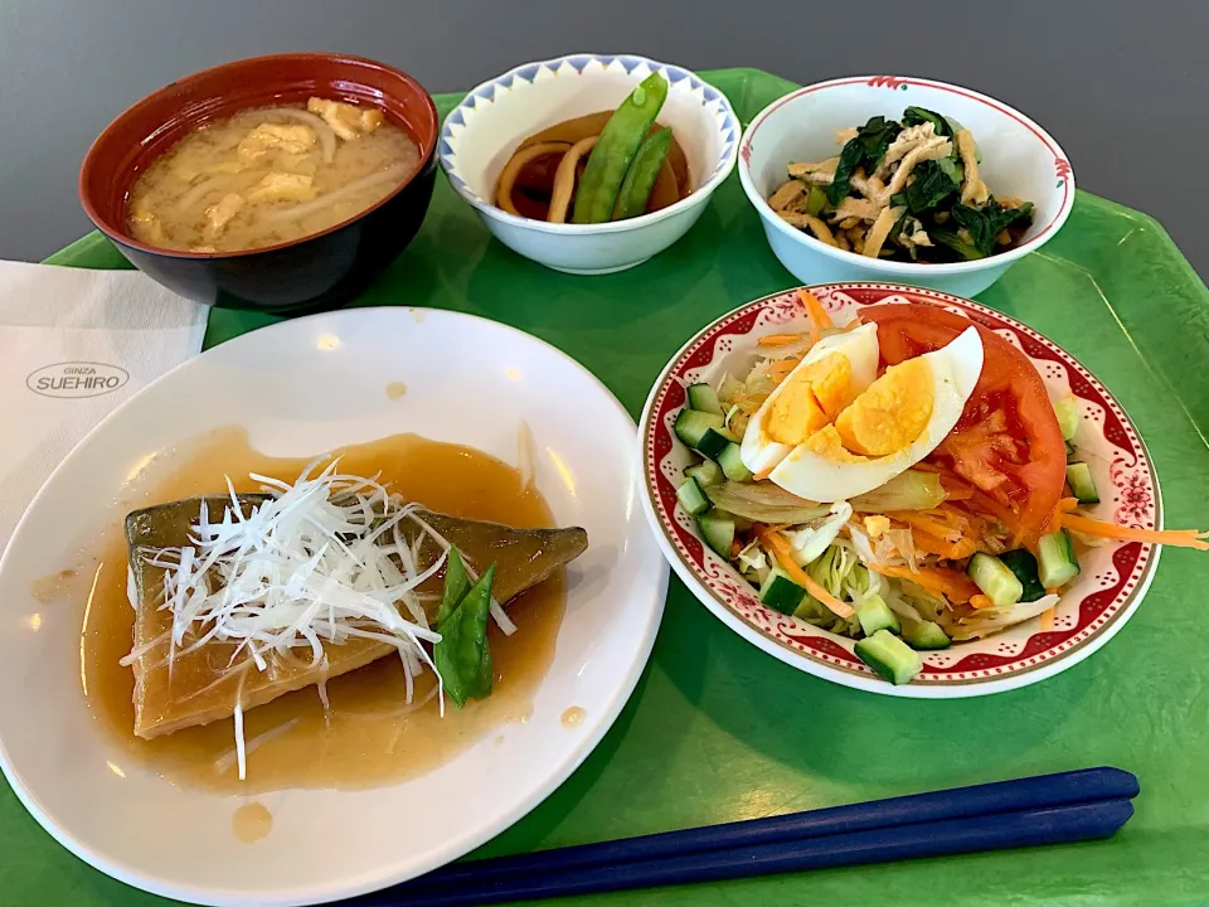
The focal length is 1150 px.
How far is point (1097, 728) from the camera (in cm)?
31.1
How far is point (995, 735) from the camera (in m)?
0.310
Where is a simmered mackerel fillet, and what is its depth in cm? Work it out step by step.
Location: (213, 668)
Opposite edges: (134, 649), (583, 536)
Size in the image = √((583 - 134)² + (649 - 536)²) = 463 px
Physical size ≈ 13.1 cm
Distance from the camera = focal length · physical size / size in the image = 1150 · 13.1 / 463 = 32.5 cm
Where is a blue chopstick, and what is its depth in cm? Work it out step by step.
Location: (805, 823)
Opposite edges: (407, 883), (1132, 777)
Size in the image = √((1132 - 407)² + (883 - 777)²) = 733 px
Physical size ≈ 18.5 cm
Distance from the camera = focal length · physical size / size in the image = 1150 · 18.5 / 733 = 29.0 cm
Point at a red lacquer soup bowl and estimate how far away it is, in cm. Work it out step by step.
Location: (283, 262)
Opposite edges: (79, 192), (435, 171)
Size in the image = √((435 - 79)² + (192 - 171)²) = 357 px
Physical size ≈ 12.3 cm
Distance from the camera = focal length · physical size / size in the image = 1150 · 12.3 / 357 = 39.6 cm
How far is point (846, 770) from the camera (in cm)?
30.7
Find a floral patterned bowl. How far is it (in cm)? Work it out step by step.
Location: (961, 661)
Opposite edges: (644, 435), (1150, 578)
Size in the image = √((1150 - 644)² + (578 - 435)²) = 526 px
Physical size ≈ 14.2 cm
Distance from the camera = focal length · physical size / size in the image = 1150 · 14.2 / 526 = 31.0 cm
